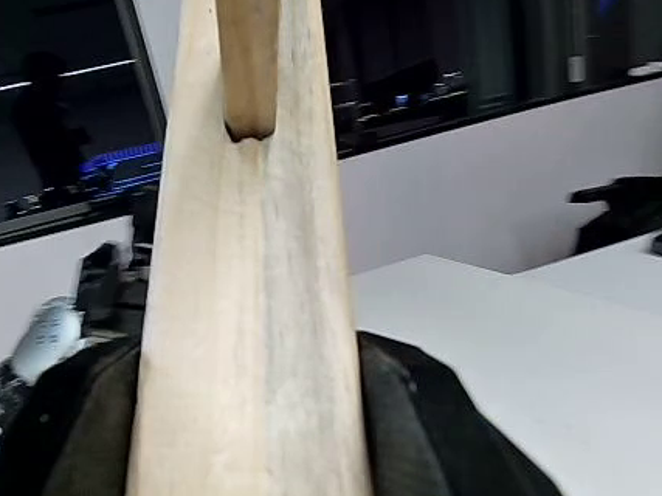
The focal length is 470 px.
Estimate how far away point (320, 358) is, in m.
0.09
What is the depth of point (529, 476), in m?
0.06
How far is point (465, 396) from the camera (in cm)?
6.9
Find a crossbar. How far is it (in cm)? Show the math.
Pixel: (242, 13)
Opposite edges: (219, 30), (278, 30)
Size in pixels = 278 − 219 = 59 px
True size ≈ 1.1 cm
Depth = focal length × true size / size in pixels = 470 × 1.1 / 59 = 8.8 cm
